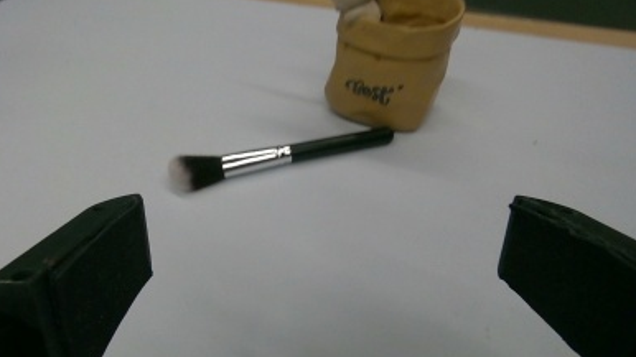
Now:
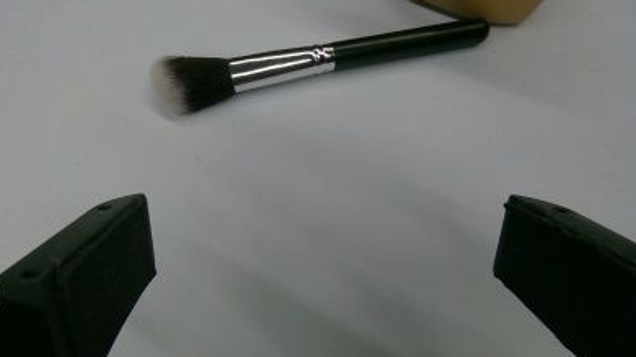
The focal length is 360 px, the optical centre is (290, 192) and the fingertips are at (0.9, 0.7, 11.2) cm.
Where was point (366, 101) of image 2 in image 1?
[314, 180]
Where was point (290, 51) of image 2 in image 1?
[262, 150]
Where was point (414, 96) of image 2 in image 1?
[347, 176]
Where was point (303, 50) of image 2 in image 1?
[270, 149]
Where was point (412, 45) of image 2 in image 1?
[343, 145]
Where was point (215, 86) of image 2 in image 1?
[211, 172]
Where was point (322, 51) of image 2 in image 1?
[282, 150]
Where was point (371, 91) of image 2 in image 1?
[318, 174]
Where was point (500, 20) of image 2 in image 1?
[400, 128]
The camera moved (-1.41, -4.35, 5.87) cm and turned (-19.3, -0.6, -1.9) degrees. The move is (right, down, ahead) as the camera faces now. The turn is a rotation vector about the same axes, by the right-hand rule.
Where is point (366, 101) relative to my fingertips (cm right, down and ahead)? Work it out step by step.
Same point in image 1: (314, 180)
Lens distortion: small
Corrected for the turn = (314, 180) rotated by (19.3, 0.6, 1.9) degrees = (322, 53)
Parallax in y = 53 − 101 = -48 px
Pixels from centre = 53 − 192 = -139 px
Depth = (focal length × move down − pixels from centre × move ahead) / parallax = (360 × (-4.35) − (-139) × 5.87) / (-48) = (-1566 − (-815.93)) / (-48) = -750.07 / (-48) = 15.6 cm
Right of the camera = (x − centre x) × depth / focal length = (366 − 290) × 15.6 / 360 = 3.3 cm
Down from the camera = (y − centre y) × depth / focal length = (101 − 192) × 15.6 / 360 = -3.9 cm
Offset = (right, down, depth) − fingertips = (3.3, -3.9, 15.6) − (0.9, 0.7, 11.2) = (2.4, -4.6, 4.4) cm
Would closing now pinch that exact spot? no
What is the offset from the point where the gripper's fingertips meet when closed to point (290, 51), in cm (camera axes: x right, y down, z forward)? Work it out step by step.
Same point in image 1: (262, 150)
Lens distortion: small
Corrected for the turn = (262, 150) rotated by (19.3, 0.6, 1.9) degrees = (267, 16)
Parallax in y = 16 − 51 = -35 px
Pixels from centre = 16 − 192 = -176 px
Depth = (focal length × move down − pixels from centre × move ahead) / parallax = (360 × (-4.35) − (-176) × 5.87) / (-35) = (-1566 − (-1033.12)) / (-35) = -532.88 / (-35) = 15.2 cm
Right of the camera = (x − centre x) × depth / focal length = (290 − 290) × 15.2 / 360 = 0.0 cm
Down from the camera = (y − centre y) × depth / focal length = (51 − 192) × 15.2 / 360 = -6.0 cm
Offset = (right, down, depth) − fingertips = (0.0, -6.0, 15.2) − (0.9, 0.7, 11.2) = (-0.9, -6.7, 4.0) cm
Would closing now pinch that exact spot? no
